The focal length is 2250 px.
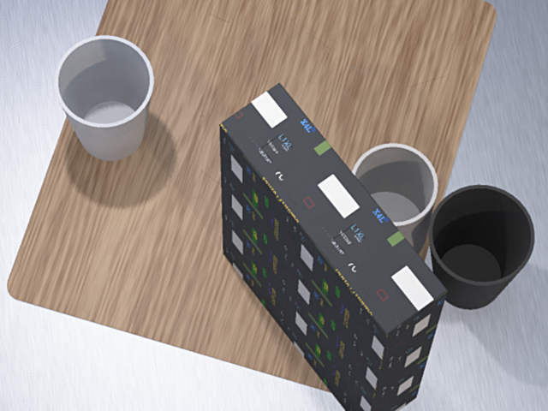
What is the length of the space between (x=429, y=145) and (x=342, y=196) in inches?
13.71

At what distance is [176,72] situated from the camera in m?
1.943

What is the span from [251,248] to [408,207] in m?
0.185

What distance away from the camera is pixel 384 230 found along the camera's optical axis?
1.581m

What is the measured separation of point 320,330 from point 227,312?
0.156 meters

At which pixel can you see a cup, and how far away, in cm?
[479,243], 188.7 cm

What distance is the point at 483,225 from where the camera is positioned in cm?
185.6

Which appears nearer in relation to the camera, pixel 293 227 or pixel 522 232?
pixel 293 227

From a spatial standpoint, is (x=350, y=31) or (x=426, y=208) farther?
(x=350, y=31)

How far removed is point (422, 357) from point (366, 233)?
17.4cm

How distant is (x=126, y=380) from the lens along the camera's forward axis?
1853 mm

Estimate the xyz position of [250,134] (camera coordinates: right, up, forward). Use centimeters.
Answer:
(-1.7, 5.0, 160.4)

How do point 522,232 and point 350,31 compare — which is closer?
point 522,232

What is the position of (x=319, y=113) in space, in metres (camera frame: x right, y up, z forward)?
(0.039, 0.079, 1.932)

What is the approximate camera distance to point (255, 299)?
1877mm

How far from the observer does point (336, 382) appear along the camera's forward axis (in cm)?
180.4

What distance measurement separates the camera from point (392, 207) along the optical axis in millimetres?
1901

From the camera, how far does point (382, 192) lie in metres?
1.905
